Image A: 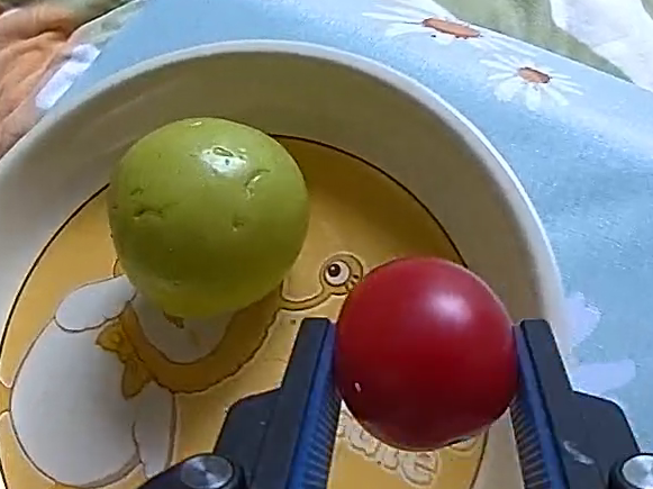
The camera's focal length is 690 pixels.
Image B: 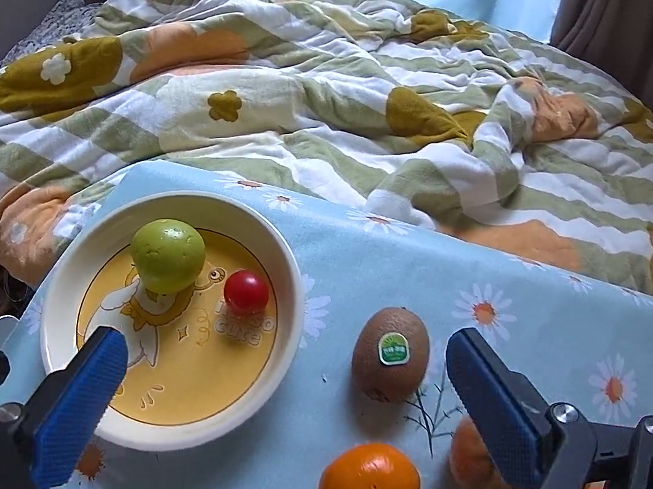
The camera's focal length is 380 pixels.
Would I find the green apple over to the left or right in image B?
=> Left.
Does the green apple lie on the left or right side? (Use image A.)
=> Left.
